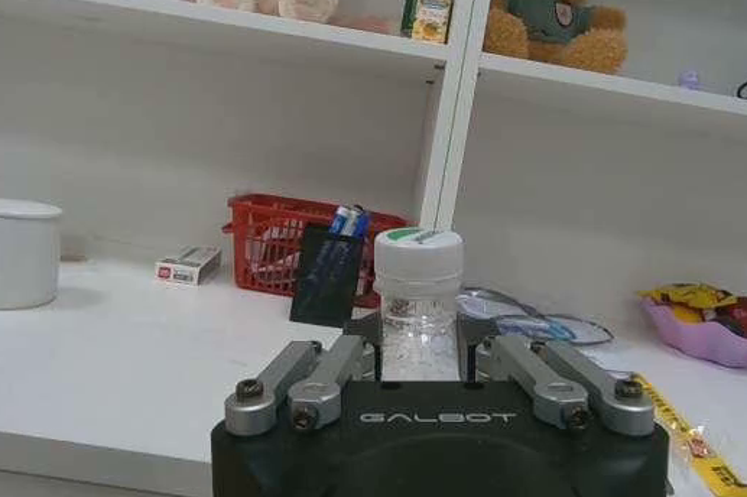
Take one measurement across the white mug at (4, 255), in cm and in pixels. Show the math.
True size ≈ 10.8 cm
Edges: (3, 310), (6, 200)
Size in pixels = √((6 - 3)² + (310 - 200)²) = 110 px
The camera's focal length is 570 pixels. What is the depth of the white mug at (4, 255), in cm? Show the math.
Depth = focal length × true size / size in pixels = 570 × 10.8 / 110 = 56.0 cm
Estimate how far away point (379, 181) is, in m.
0.915
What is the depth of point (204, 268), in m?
0.773
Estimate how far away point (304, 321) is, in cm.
65.8
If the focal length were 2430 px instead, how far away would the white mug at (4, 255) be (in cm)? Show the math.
Depth = focal length × true size / size in pixels = 2430 × 10.8 / 110 = 238.6 cm
